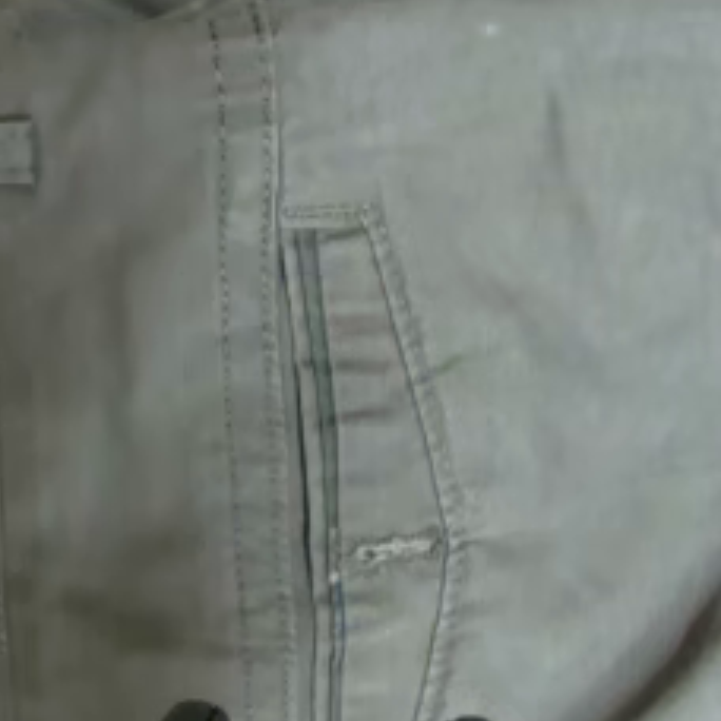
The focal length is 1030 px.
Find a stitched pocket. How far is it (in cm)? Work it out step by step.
Location: (374, 532)
Endpoints: (306, 529), (448, 522)
Apparent size = √((448 - 306)² + (529 - 522)²) = 142 px
Real size ≈ 2.9 cm
Depth = focal length · real size / apparent size = 1030 · 2.9 / 142 = 21.0 cm
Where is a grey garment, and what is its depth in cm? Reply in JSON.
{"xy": [605, 327], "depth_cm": 21.0}
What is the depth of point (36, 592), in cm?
20.4
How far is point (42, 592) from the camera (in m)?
0.204
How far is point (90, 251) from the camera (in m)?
0.195
